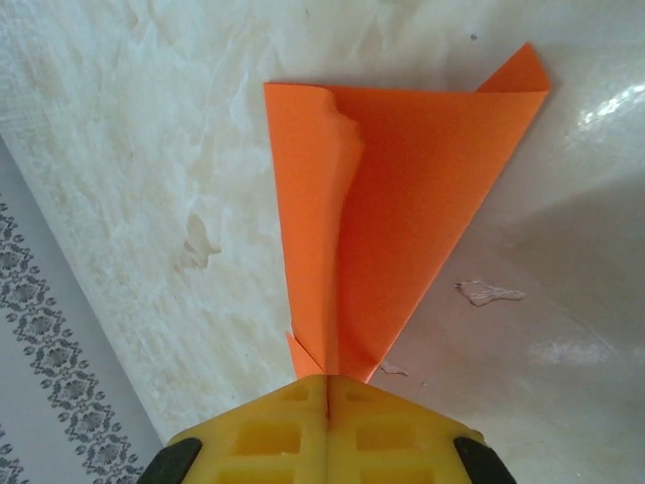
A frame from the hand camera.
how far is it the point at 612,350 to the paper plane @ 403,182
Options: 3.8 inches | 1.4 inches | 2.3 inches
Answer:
2.3 inches
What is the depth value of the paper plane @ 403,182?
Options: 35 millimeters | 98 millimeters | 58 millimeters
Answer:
98 millimeters
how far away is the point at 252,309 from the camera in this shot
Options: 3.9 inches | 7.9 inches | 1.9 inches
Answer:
7.9 inches
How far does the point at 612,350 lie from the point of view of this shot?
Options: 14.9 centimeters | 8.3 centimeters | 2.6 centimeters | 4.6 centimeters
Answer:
8.3 centimeters
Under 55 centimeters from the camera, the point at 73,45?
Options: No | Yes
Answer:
Yes
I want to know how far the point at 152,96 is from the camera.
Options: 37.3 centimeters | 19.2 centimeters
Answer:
19.2 centimeters
